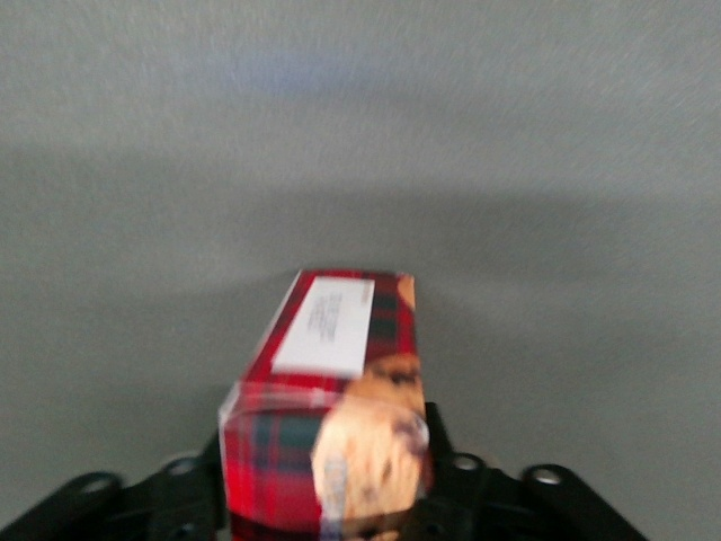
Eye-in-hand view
- From the camera's point of view, which is nearer: the spot at column 356, row 462 or the spot at column 122, row 455? Use a full sentence.
- Of the spot at column 356, row 462 and the spot at column 122, row 455, the one in front from the camera's view is the spot at column 356, row 462.
- How far does the spot at column 220, row 487 lie from the point of view of this shot? Round it. Use a full sentence.
- The spot at column 220, row 487 lies at roughly 0.12 m from the camera.
- For this image, determine the depth of the box at pixel column 327, row 372. Round it. Use a full sentence.
- The depth at the box at pixel column 327, row 372 is 0.10 m.
- If I'm looking through this camera, how far away is the spot at column 91, row 503? Round it. Use a full sentence.
- From the lens, the spot at column 91, row 503 is about 0.10 m away.
- Nearer to camera: the spot at column 99, row 112, or the spot at column 637, row 342? Use a full sentence.
- Comparing the spot at column 99, row 112 and the spot at column 637, row 342, the smaller distance from the camera belongs to the spot at column 99, row 112.
- what depth is the spot at column 671, row 68 at
Round it. Use a full sentence.
- The spot at column 671, row 68 appears at a camera distance of 0.14 m.
